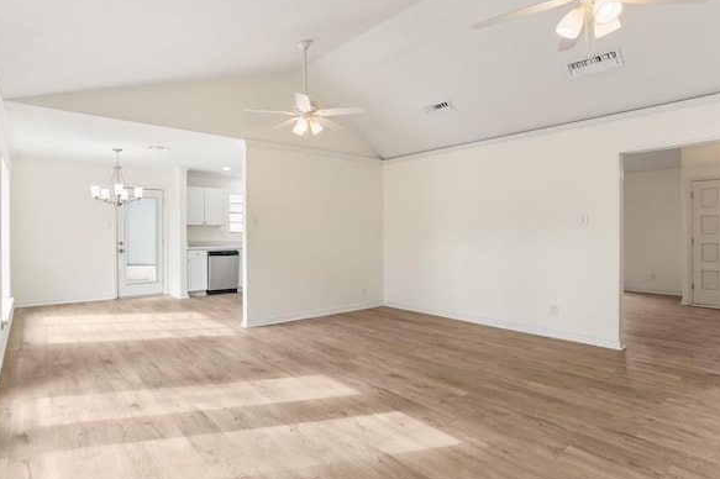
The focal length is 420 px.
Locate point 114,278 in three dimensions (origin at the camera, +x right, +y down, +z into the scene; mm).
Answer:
(-4541, 715, 7590)

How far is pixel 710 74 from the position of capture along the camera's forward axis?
3742 millimetres

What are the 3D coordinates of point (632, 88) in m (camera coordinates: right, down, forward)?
(2.66, -1.48, 4.13)

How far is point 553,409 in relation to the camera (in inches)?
118

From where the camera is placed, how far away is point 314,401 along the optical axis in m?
3.14

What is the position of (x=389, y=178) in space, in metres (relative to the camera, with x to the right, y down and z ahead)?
(0.49, -1.04, 7.06)

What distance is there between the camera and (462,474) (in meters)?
2.21

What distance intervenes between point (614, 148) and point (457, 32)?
82.9 inches

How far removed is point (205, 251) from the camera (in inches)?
326

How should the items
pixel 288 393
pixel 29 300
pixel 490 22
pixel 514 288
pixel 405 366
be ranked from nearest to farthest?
1. pixel 490 22
2. pixel 288 393
3. pixel 405 366
4. pixel 514 288
5. pixel 29 300

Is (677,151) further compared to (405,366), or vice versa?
(677,151)

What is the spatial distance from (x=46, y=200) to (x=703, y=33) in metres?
8.82

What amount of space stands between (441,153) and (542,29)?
2571 mm

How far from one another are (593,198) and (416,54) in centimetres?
251

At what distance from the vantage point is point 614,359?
4140 mm

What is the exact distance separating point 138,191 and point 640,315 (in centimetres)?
801

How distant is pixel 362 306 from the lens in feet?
22.4

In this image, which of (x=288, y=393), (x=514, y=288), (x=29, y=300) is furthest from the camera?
(x=29, y=300)

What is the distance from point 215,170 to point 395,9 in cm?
562

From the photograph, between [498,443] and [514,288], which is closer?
[498,443]

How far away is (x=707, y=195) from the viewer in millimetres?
7072

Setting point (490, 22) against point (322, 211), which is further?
point (322, 211)

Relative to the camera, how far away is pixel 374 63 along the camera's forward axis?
16.2 ft
